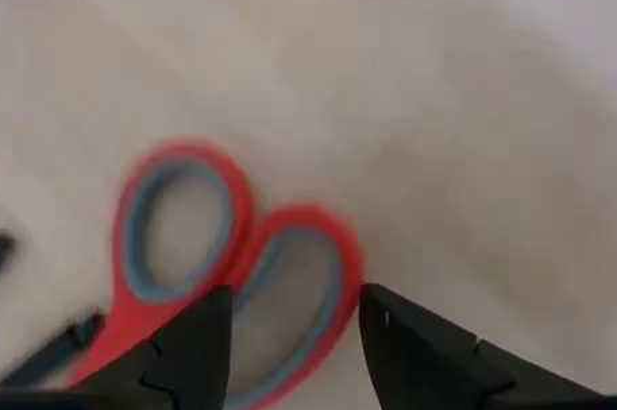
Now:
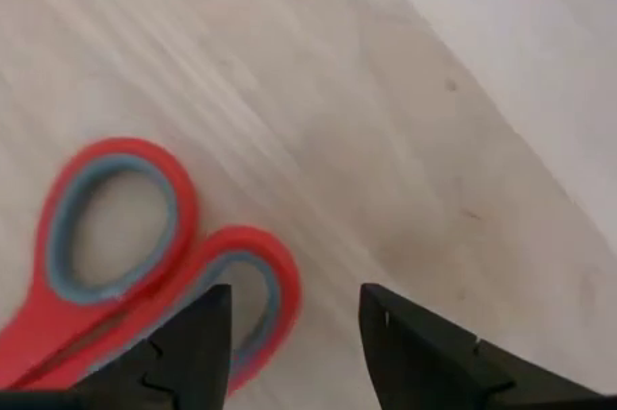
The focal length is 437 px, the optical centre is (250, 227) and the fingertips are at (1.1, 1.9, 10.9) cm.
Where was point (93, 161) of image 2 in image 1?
[162, 168]
